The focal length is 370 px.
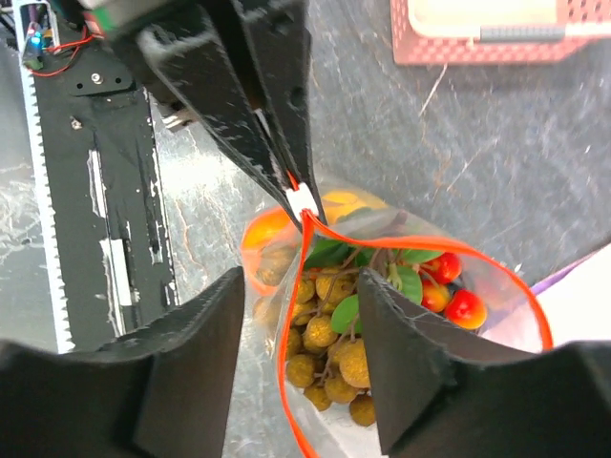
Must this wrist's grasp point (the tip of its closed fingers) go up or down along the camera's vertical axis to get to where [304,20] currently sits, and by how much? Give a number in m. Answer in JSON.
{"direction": "up", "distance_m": 0.084}

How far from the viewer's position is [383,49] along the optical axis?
41.1 cm

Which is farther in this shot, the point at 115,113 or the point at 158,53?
the point at 115,113

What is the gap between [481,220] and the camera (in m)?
0.41

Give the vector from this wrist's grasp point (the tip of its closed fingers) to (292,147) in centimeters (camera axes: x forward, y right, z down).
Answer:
(0.8, -0.4, -5.2)

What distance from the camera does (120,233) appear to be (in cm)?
38.9

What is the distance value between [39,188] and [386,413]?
425mm

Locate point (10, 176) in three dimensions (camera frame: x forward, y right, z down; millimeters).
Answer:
(386, -309, -57)

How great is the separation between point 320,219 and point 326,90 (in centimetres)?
26.6

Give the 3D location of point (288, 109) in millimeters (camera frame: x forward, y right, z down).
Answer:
(146, -6, -47)

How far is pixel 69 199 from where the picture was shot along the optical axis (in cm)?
38.6

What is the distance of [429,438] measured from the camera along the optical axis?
7.0cm

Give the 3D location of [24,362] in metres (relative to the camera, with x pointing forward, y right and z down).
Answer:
(0.038, -0.029, 0.013)

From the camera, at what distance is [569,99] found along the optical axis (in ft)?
1.37

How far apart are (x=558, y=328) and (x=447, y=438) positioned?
1.380 ft

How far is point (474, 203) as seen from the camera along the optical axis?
0.41 metres

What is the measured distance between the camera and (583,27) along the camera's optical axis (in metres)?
0.33

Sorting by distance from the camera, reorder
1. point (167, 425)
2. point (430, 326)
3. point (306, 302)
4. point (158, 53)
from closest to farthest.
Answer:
point (167, 425), point (430, 326), point (158, 53), point (306, 302)

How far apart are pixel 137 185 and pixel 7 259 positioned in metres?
0.15

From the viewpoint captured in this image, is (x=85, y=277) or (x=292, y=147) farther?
(x=85, y=277)

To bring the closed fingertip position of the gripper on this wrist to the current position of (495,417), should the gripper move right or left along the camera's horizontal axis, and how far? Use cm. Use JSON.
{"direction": "right", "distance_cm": 2.7}

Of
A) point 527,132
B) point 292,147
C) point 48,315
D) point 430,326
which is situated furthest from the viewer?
point 527,132

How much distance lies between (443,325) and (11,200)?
0.45 metres

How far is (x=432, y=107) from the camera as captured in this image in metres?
0.41

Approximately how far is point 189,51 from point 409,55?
0.34 meters

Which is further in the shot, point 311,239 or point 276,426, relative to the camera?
point 276,426

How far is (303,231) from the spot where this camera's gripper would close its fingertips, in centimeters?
3.5
